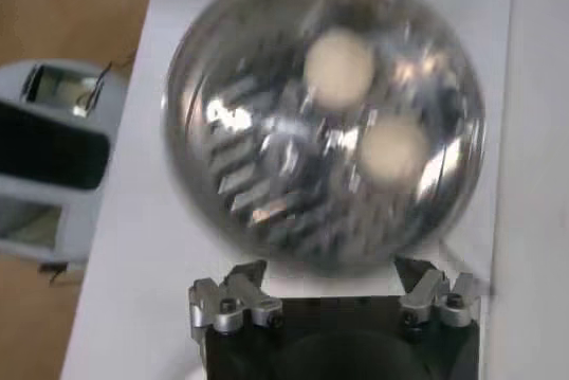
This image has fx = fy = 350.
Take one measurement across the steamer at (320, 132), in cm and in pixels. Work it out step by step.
Real size ≈ 28.8 cm
Endpoints: (165, 132), (482, 132)
Size in pixels = 482 − 165 = 317 px
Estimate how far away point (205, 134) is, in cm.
37.0
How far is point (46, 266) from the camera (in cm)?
99.1
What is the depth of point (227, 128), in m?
0.37
